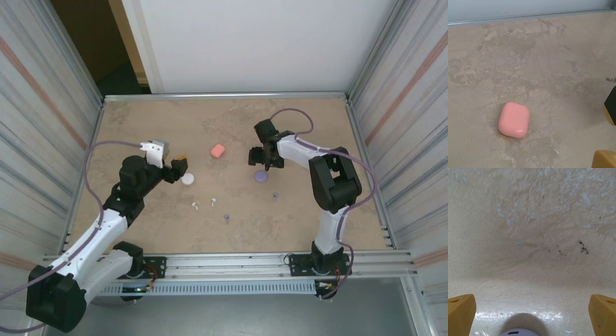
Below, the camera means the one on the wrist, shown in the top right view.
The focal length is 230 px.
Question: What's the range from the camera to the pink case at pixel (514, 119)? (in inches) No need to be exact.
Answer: 14 in

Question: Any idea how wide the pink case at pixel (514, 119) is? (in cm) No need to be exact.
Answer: 4 cm

